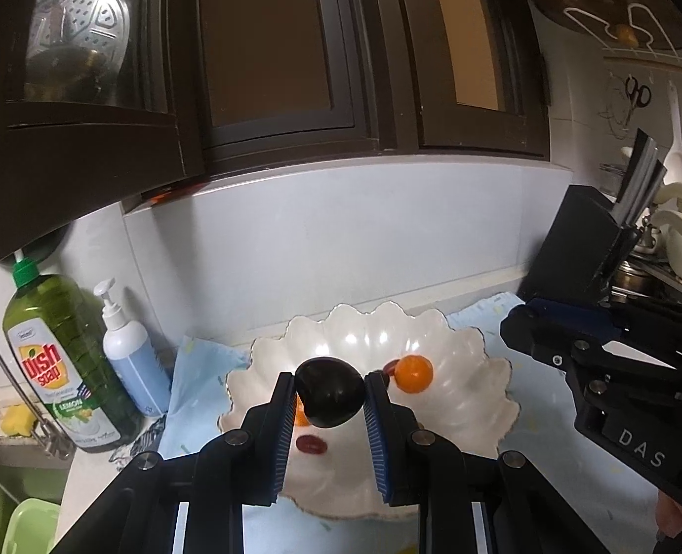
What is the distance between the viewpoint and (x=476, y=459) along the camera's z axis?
6.9 cm

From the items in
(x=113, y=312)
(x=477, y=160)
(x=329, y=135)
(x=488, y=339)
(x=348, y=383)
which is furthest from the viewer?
(x=329, y=135)

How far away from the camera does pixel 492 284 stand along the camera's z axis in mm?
477

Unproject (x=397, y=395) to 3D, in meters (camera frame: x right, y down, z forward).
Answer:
(0.066, 0.134, 0.322)

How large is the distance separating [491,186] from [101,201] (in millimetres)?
483

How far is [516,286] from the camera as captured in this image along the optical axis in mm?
496

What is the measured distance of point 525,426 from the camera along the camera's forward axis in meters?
0.255

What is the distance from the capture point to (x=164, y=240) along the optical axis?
0.307m

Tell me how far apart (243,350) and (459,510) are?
360 millimetres

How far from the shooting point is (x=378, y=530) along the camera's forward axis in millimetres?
184

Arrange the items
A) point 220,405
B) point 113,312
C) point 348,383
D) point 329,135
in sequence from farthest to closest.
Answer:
point 329,135 → point 220,405 → point 113,312 → point 348,383

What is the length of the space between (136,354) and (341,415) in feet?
0.927

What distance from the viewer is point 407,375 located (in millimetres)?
316

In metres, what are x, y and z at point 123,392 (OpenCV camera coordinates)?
(-0.262, 0.134, 0.276)

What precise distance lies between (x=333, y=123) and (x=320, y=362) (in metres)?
0.450

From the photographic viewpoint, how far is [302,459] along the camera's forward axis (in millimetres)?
250

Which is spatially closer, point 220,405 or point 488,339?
point 220,405

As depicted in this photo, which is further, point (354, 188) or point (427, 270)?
point (427, 270)

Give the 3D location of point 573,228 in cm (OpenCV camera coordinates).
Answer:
(33.7, -7.8, 34.2)

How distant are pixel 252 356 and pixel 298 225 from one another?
161 millimetres

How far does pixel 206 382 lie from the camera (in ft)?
1.145

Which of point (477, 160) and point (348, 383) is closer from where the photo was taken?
point (348, 383)

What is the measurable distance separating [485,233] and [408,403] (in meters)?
0.299
